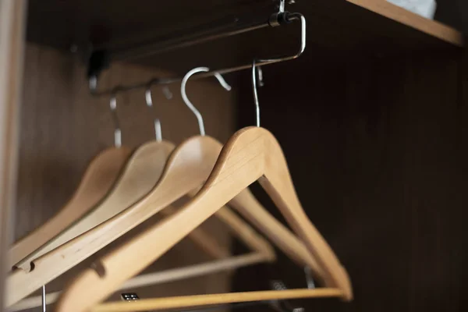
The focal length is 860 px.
> What's the distance to the closet rod from the camera position? Use inches. Tell me briefly.
Roughly 34.6 inches.
> Determine whether the wooden hanger at pixel x=165, y=193 is located at a distance greater than 78 inches from the camera. (Y/N)
N
> distance from camera to the spot at pixel x=421, y=210? Use inches. Tell me briefly.
Somewhere near 39.1 inches.
> What's the distance between the spot at pixel x=175, y=111 and the closet rod at pixel x=224, y=71? Use inches. Tell me briefly.
Straight line: 11.9 inches.
> nearer the camera? the spot at pixel x=189, y=253 or the spot at pixel x=273, y=5
Tell me briefly.
The spot at pixel x=273, y=5.
> Find the real distance, not the image one, between the wooden hanger at pixel x=165, y=193 and the spot at pixel x=273, y=5. Use inches. Tell me briefly.
Roughly 8.5 inches in a straight line.
